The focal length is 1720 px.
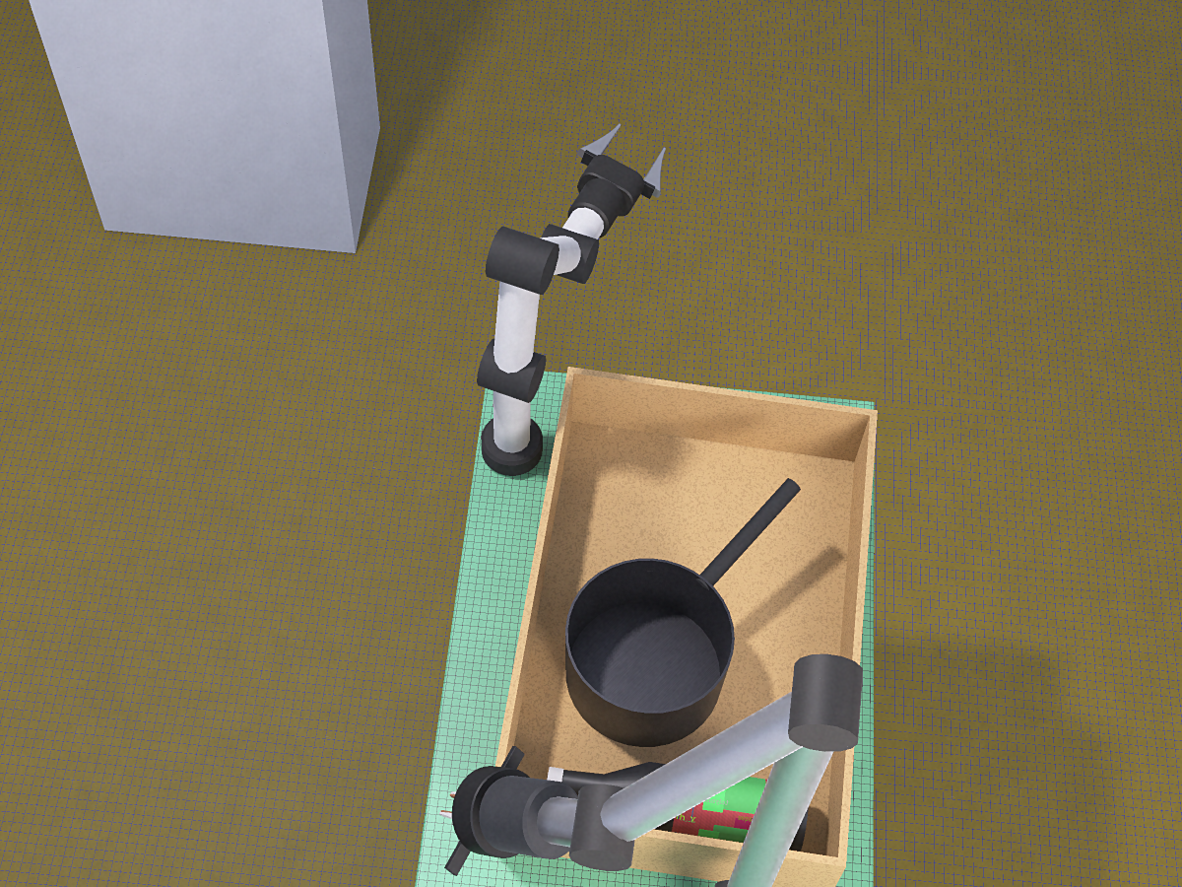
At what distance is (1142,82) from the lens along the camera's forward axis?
3728 mm

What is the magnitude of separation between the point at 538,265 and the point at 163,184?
1.554m

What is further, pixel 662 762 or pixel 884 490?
pixel 884 490

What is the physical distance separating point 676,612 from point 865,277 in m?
1.442

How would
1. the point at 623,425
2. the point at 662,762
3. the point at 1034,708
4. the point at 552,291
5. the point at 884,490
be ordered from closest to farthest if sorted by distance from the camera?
the point at 662,762, the point at 623,425, the point at 1034,708, the point at 884,490, the point at 552,291

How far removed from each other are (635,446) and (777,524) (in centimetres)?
21.6

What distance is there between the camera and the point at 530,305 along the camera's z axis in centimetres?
200.9

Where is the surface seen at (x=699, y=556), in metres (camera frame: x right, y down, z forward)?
(0.140, 0.145, 2.214)

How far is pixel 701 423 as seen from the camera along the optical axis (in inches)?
89.31

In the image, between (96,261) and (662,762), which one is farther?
(96,261)

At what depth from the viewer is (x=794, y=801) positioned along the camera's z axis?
1466mm

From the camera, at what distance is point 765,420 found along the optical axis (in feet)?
7.349

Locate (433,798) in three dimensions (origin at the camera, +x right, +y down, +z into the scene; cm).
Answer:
(-18.6, 42.0, 203.8)

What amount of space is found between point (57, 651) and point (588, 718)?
4.152 ft

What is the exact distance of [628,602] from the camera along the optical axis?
7.112ft

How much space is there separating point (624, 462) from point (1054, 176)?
1694mm

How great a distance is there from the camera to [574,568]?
2.198 metres

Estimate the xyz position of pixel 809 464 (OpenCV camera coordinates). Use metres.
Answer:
(0.290, 0.028, 2.290)

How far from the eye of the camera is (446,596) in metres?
3.033

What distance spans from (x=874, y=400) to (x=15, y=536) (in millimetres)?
1598

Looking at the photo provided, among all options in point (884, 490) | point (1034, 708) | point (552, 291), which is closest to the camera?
point (1034, 708)

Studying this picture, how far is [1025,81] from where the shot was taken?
3.717m

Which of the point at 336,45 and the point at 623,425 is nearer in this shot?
the point at 623,425
